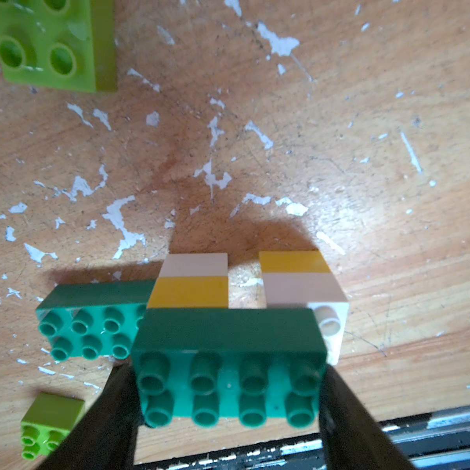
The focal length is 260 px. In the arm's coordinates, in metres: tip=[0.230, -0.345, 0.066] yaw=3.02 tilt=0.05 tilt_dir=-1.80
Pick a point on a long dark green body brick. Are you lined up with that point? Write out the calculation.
Long dark green body brick: pixel (222, 363)
Where the gripper would land: (226, 377)
Offset right in the picture ≈ -0.002 m
Offset up in the picture ≈ 0.015 m
Picture right, in the arm's axes = (cos(yaw), sin(yaw)) = (cos(3.02), sin(3.02)) = (-0.993, 0.121)
Picture up, in the arm's axes = (-sin(yaw), cos(yaw)) = (-0.121, -0.993)
Move = offset right · picture right + offset up · picture up = -0.002 · (-0.993, 0.121) + 0.015 · (-0.121, -0.993) = (0.000, -0.015) m
New position = tip + move = (0.230, -0.345) + (0.000, -0.015) = (0.230, -0.360) m
Length of the move = √(0.000² + (-0.015)²) = 0.015 m
Lined up (within 0.02 m)? 0.015 < 0.02, so yes
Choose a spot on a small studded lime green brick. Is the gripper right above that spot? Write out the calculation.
Small studded lime green brick: pixel (53, 416)
Where the gripper would land: (226, 377)
Offset right in the picture ≈ -0.116 m
Offset up in the picture ≈ -0.092 m
Picture right, in the arm's axes = (cos(yaw), sin(yaw)) = (cos(3.02), sin(3.02)) = (-0.993, 0.121)
Picture up, in the arm's axes = (-sin(yaw), cos(yaw)) = (-0.121, -0.993)
Move = offset right · picture right + offset up · picture up = -0.116 · (-0.993, 0.121) + (-0.092) · (-0.121, -0.993) = (0.126, 0.077) m
New position = tip + move = (0.230, -0.345) + (0.126, 0.077) = (0.356, -0.268) m
Length of the move = √(0.126² + 0.077²) = 0.148 m
Lined up (within 0.02 m)? 0.148 ≥ 0.02, so no
